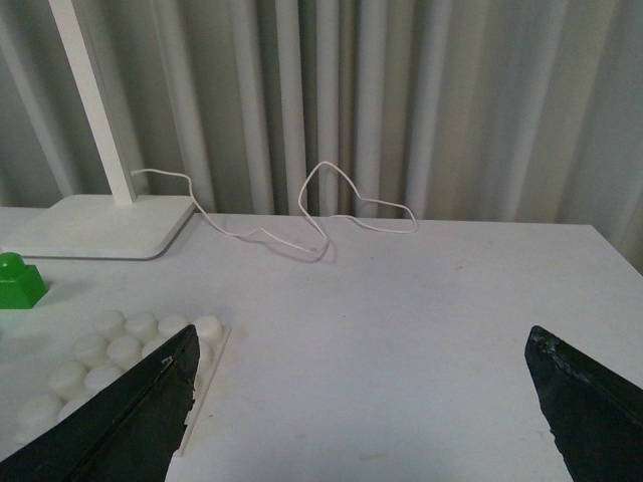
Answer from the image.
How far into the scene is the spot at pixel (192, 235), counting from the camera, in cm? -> 55.2 cm
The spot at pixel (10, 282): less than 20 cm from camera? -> no
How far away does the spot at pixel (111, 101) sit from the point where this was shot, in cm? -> 55.6 cm
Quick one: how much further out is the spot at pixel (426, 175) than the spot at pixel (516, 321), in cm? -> 16.9 cm
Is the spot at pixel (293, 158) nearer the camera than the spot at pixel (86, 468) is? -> no
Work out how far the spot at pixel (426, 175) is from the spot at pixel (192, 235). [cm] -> 33.8 cm
